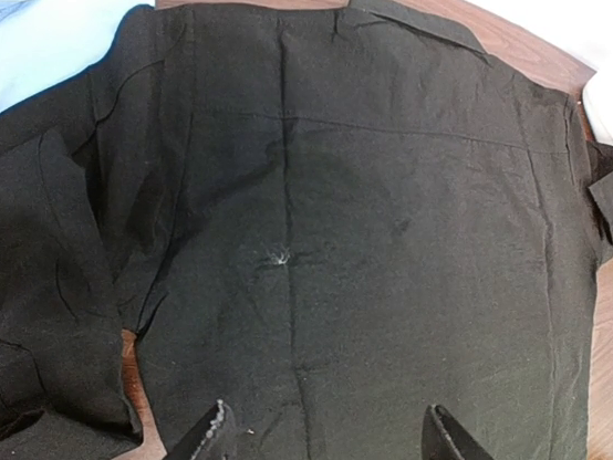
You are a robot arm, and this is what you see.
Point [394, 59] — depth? It's about 29.1 cm away.
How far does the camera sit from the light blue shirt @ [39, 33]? Somewhere near 17.1 cm.
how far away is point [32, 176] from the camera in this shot Maybe 13.6 cm.
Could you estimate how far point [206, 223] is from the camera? 21.7 cm from the camera.
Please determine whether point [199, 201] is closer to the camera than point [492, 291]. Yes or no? yes
